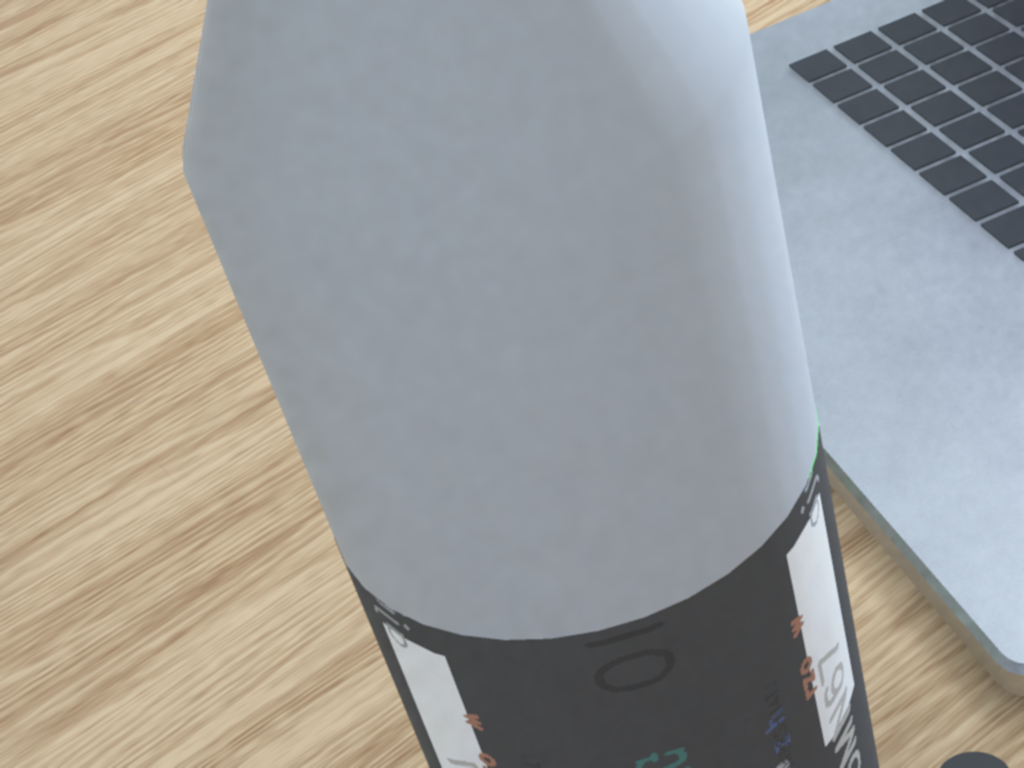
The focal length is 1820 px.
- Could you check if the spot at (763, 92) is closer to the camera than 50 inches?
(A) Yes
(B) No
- A
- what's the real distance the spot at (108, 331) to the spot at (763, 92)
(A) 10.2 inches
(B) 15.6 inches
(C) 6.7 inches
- A
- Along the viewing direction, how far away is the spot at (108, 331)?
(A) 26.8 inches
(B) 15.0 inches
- A
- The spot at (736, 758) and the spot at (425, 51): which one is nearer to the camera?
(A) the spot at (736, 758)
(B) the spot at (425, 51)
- B
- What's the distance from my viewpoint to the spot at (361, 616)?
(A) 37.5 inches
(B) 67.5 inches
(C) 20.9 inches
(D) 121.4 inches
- C
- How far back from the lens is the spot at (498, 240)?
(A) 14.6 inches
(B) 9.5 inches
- B
